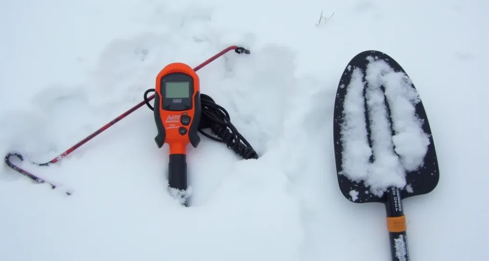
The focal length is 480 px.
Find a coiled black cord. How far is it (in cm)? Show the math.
Pixel: (218, 126)
Opposite edges: (149, 88), (257, 154)
Apparent size = √((257 - 149)² + (154 - 88)²) = 127 px
Physical size ≈ 25.9 cm
Distance = focal length · physical size / apparent size = 480 · 25.9 / 127 = 97.9 cm
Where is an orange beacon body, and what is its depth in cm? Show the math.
Pixel: (177, 116)
Opposite edges: (177, 62), (178, 189)
Apparent size = √((178 - 177)² + (189 - 62)²) = 127 px
Physical size ≈ 25.2 cm
Distance = focal length · physical size / apparent size = 480 · 25.2 / 127 = 95.2 cm
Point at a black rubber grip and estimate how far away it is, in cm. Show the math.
Pixel: (177, 172)
Opposite edges: (177, 154), (178, 189)
Apparent size = √((178 - 177)² + (189 - 154)²) = 35 px
Physical size ≈ 6.7 cm
Distance = focal length · physical size / apparent size = 480 · 6.7 / 35 = 91.9 cm
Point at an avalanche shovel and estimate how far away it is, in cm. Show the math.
Pixel: (383, 140)
Opposite edges: (368, 50), (402, 260)
Apparent size = √((402 - 368)² + (260 - 50)²) = 213 px
Physical size ≈ 41.3 cm
Distance = focal length · physical size / apparent size = 480 · 41.3 / 213 = 93.1 cm
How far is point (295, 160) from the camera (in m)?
0.951
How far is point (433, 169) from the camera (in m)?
0.916
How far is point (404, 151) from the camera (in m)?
0.928
